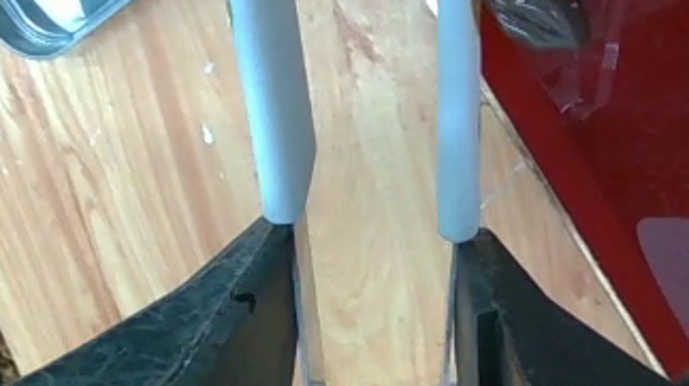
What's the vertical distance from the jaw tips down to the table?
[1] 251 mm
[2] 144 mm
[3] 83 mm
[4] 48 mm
[2] 144 mm
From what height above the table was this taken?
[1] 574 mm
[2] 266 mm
[2] 266 mm
